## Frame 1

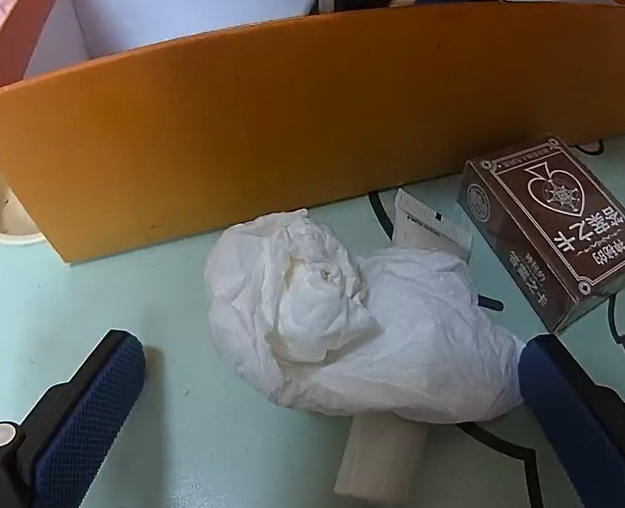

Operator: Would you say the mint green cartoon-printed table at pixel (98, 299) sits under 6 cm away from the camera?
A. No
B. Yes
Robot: A
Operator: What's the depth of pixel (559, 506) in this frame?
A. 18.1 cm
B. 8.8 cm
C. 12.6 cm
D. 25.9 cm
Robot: B
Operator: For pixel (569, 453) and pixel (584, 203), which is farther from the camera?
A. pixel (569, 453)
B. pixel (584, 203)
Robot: B
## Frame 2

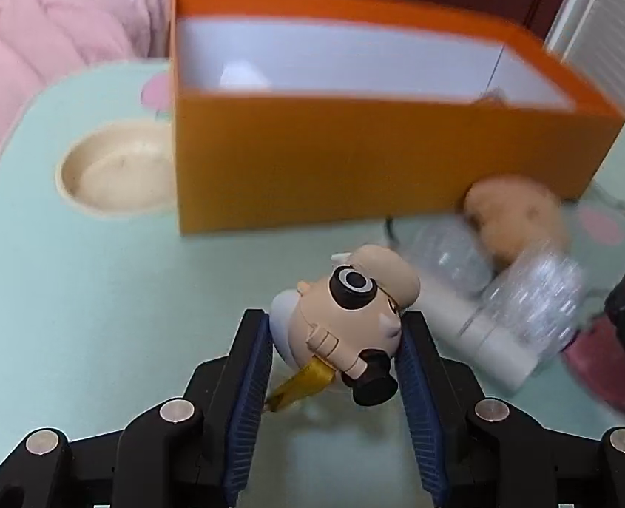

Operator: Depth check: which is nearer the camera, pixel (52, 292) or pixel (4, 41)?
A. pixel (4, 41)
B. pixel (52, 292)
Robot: B
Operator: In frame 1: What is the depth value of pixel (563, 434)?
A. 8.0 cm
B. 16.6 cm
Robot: A
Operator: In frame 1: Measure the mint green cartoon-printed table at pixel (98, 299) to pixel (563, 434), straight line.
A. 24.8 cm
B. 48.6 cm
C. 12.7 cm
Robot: C
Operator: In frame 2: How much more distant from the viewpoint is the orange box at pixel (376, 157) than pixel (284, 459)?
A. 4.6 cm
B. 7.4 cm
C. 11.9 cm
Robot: A
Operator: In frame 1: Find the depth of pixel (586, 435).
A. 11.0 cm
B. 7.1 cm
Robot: B
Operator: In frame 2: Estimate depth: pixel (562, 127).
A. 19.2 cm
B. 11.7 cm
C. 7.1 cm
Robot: A
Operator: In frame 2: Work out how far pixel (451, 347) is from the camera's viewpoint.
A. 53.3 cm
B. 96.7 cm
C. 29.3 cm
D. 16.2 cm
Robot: D
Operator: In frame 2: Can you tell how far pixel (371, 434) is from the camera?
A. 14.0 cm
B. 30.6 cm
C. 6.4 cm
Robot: A
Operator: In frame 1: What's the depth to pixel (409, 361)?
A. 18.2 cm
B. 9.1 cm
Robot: B
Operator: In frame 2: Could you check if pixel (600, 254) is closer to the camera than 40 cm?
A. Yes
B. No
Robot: A
